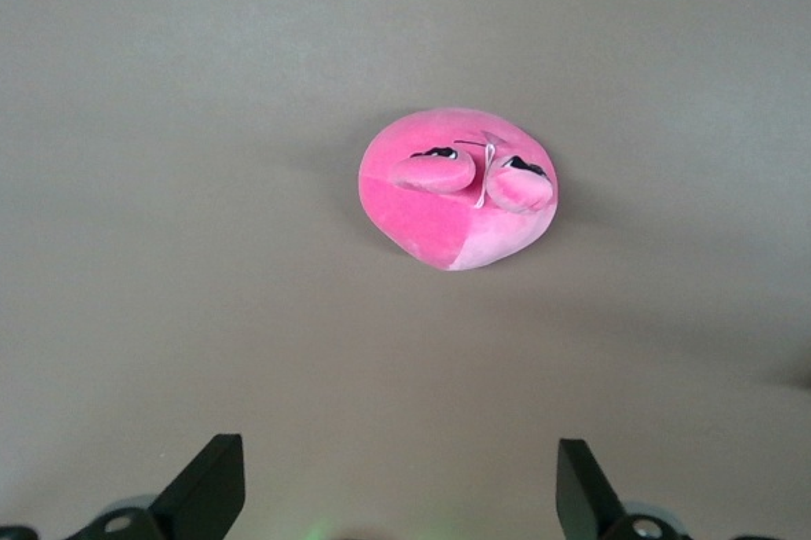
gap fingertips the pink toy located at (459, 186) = 0.266 meters.
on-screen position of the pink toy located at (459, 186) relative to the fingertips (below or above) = Above.
